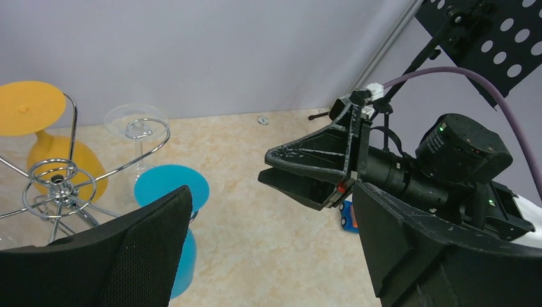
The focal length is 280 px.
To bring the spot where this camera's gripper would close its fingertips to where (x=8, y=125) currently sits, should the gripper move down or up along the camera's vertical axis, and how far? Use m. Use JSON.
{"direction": "up", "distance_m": 0.047}

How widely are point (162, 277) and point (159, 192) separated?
228 mm

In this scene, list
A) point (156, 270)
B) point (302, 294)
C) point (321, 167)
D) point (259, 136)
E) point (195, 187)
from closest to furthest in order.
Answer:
1. point (156, 270)
2. point (321, 167)
3. point (195, 187)
4. point (302, 294)
5. point (259, 136)

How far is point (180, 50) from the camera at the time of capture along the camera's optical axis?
64.0 cm

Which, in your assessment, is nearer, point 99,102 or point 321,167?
point 321,167

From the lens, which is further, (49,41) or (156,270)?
(49,41)

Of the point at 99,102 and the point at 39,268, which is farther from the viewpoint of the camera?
the point at 99,102

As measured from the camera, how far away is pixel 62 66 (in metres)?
0.545

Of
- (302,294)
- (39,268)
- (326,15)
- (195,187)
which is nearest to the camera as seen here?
(39,268)

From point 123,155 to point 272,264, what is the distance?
1.440 ft

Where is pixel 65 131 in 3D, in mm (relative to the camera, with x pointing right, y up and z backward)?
(-495, 52, -644)

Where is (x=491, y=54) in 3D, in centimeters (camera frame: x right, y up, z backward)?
(41.3, 19.0, -52.0)

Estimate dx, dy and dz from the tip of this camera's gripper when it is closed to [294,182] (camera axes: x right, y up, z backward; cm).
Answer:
(2.3, -1.4, -17.2)

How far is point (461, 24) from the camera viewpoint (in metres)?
0.578

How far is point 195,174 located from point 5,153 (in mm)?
533

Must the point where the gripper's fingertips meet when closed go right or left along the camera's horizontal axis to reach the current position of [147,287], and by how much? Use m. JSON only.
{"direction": "left", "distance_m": 0.044}

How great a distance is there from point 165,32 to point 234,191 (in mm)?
401

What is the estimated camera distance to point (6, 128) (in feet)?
0.878

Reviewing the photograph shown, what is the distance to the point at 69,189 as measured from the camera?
0.266 meters

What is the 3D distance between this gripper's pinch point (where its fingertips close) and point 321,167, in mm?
131

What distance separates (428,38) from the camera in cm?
83.8

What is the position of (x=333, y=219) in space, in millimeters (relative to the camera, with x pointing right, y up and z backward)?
(163, -187, -780)

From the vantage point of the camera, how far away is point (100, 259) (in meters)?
0.069

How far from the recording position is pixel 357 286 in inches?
26.67

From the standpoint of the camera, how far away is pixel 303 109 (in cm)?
106.1

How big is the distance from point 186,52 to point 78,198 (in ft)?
1.539

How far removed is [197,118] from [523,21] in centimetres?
76.2
